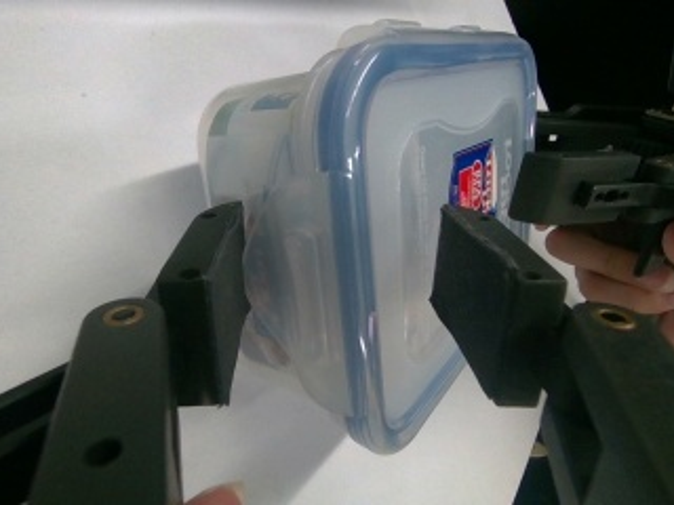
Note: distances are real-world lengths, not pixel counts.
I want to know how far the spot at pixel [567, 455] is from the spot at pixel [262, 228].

roughly 0.071m

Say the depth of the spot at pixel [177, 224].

roughly 0.128m

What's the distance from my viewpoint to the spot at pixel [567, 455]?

roughly 0.070m

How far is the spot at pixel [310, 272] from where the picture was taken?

roughly 0.094m

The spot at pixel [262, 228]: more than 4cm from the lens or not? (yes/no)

yes

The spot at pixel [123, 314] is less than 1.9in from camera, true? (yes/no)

no

